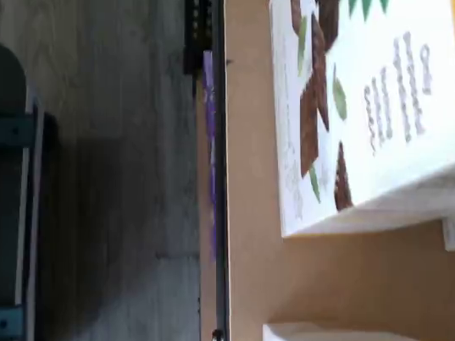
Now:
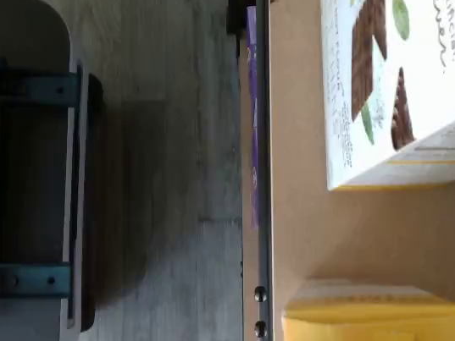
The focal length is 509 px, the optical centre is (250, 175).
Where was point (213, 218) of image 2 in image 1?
[170, 254]
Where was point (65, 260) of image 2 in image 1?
[18, 302]
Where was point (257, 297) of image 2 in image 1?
[214, 340]
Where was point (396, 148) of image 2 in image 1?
[339, 209]
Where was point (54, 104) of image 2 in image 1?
[9, 145]
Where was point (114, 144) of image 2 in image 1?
[69, 181]
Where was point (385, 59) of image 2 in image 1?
[327, 131]
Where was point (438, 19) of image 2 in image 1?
[368, 110]
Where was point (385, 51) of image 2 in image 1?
[328, 124]
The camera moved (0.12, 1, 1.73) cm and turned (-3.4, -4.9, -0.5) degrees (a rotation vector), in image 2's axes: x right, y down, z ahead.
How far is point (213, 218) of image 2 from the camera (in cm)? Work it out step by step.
Same point in image 1: (170, 254)
Lens distortion: small
Corrected for the turn = (170, 254) rotated by (3.4, 4.9, 0.5) degrees = (214, 222)
Parallax in y = 222 - 218 = 4 px, too small to triangulate
Depth by eye ≈ 97.8 cm
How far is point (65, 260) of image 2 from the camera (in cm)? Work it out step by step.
Same point in image 1: (18, 302)
Lens distortion: small
Corrected for the turn = (18, 302) rotated by (3.4, 4.9, 0.5) degrees = (70, 265)
Parallax in x = 70 - 65 = 5 px, too small to triangulate
Depth by eye ≈ 64.3 cm
